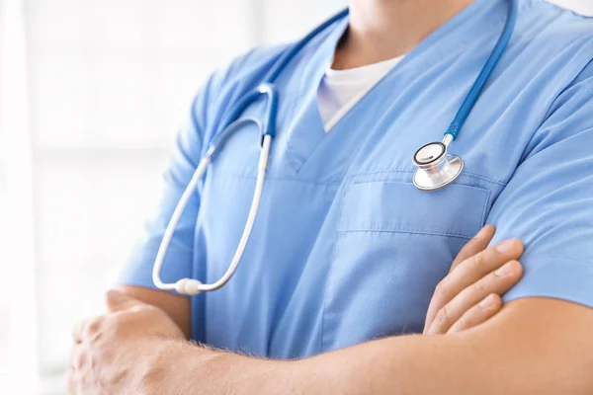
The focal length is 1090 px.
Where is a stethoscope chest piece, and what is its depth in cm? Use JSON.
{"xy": [435, 167], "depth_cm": 92.0}
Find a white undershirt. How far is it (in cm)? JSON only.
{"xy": [348, 89], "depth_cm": 106.0}
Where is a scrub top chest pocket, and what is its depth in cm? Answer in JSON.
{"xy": [393, 256], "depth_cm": 93.3}
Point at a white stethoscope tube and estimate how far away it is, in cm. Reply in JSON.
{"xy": [180, 207], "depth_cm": 109.6}
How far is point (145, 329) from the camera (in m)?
1.020
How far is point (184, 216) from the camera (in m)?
1.132
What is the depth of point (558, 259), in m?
0.838
